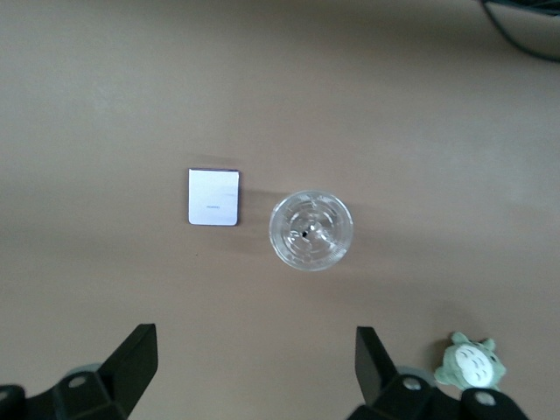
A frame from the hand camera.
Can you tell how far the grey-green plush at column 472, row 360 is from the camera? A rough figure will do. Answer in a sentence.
It's roughly 0.54 meters from the lens.

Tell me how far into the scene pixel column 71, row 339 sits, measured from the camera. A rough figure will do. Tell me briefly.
Maybe 0.56 meters.

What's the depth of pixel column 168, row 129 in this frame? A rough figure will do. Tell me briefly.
Around 0.52 meters.

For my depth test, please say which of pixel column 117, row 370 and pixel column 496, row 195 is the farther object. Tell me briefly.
Pixel column 496, row 195, by depth.

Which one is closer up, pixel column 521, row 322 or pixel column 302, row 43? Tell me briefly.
Looks like pixel column 302, row 43.

